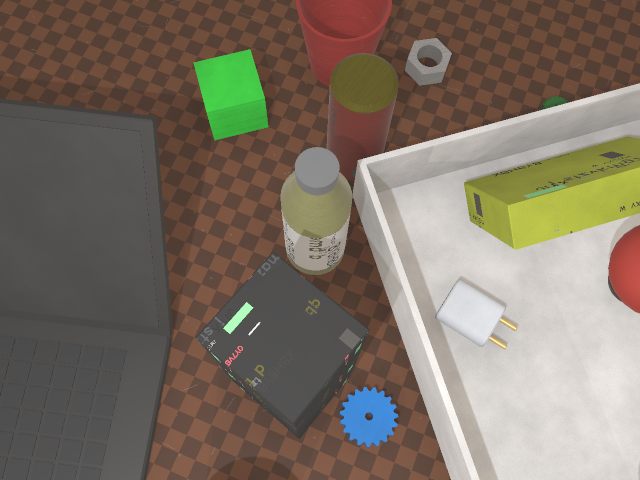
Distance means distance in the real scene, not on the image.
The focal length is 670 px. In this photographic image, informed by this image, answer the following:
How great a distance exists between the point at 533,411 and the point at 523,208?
0.174m

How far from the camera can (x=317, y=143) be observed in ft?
2.111

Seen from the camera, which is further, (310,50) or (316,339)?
(310,50)

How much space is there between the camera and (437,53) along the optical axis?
0.663m

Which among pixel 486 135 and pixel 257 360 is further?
pixel 486 135

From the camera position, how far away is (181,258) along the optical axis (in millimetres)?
604

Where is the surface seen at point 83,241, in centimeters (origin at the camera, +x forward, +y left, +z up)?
(51.4, 18.2, -0.1)

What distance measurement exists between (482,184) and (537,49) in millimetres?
192

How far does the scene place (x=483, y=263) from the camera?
1.980 ft

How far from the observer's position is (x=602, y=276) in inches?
23.66

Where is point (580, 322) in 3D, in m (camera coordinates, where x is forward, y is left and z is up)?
(0.587, -0.228, -0.072)

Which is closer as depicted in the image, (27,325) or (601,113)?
(27,325)

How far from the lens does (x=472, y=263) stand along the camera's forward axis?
603 mm

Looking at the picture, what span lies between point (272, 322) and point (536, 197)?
254mm

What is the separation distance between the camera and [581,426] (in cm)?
55.8

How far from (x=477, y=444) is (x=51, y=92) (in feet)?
1.686

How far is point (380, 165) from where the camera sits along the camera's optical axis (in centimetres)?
56.6
